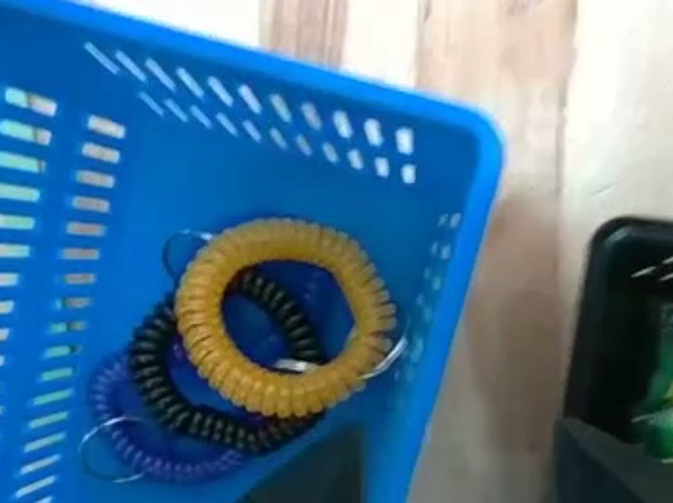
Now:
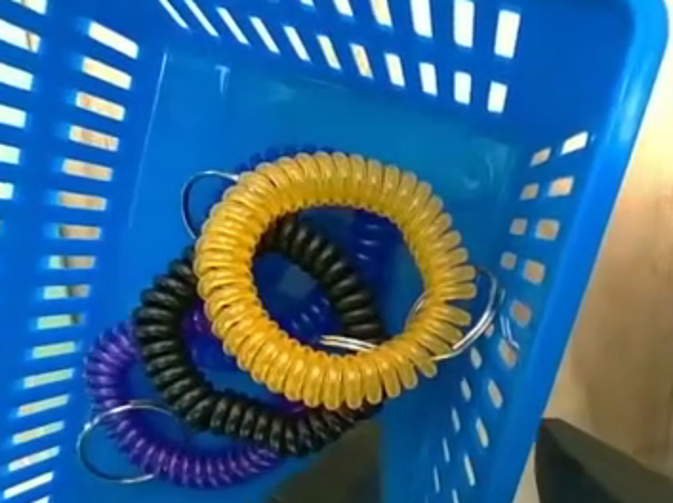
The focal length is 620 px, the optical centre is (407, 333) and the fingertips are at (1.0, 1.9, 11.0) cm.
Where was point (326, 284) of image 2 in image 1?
[280, 320]
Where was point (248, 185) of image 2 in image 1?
[217, 246]
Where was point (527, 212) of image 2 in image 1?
[431, 264]
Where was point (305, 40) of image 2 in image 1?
[260, 130]
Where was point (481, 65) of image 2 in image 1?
[392, 155]
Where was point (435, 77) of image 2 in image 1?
[360, 159]
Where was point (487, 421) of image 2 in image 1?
[398, 422]
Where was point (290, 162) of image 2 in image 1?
[249, 227]
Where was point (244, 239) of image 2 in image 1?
[214, 287]
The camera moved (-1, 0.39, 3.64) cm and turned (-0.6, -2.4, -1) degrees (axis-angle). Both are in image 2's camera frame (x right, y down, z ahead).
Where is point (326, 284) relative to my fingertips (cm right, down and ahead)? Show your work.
Same point in image 1: (280, 320)
Lens distortion: small
Without the rotation = (280, 320) rotated by (0.6, 2.4, 1) degrees = (307, 312)
Parallax in y = 312 - 284 = 28 px
Pixels from centre = 312 - 333 = -21 px
Depth = (focal length · move down - pixels from centre · move ahead) / parallax = (620 · 0.39 - (-21) · 3.64) / 28 = (241.8 - (-76.44)) / 28 = 318.24 / 28 = 11.4 cm
Right of the camera = (x - centre x) · depth / focal length = (326 - 407) · 11.4 / 620 = -1.5 cm
Down from the camera = (y - centre y) · depth / focal length = (284 - 333) · 11.4 / 620 = -0.9 cm
Offset = (right, down, depth) - fingertips = (-1.5, -0.9, 11.4) - (1.0, 1.9, 11.0) = (-2.5, -2.8, 0.4) cm
Between the fingers? no
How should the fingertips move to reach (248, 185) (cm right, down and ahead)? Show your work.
Same point in image 1: (217, 246)
Lens distortion: small
Without the rotation = (217, 246) rotated by (0.6, 2.4, 1) degrees = (246, 237)
Parallax in y = 237 - 185 = 52 px
Pixels from centre = 237 - 333 = -96 px
Depth = (focal length · move down - pixels from centre · move ahead) / parallax = (620 · 0.39 - (-96) · 3.64) / 52 = (241.8 - (-349.44)) / 52 = 591.24 / 52 = 11.4 cm
Right of the camera = (x - centre x) · depth / focal length = (248 - 407) · 11.4 / 620 = -2.9 cm
Down from the camera = (y - centre y) · depth / focal length = (185 - 333) · 11.4 / 620 = -2.7 cm
Offset = (right, down, depth) - fingertips = (-2.9, -2.7, 11.4) - (1.0, 1.9, 11.0) = (-3.9, -4.6, 0.4) cm
Between the fingers? no
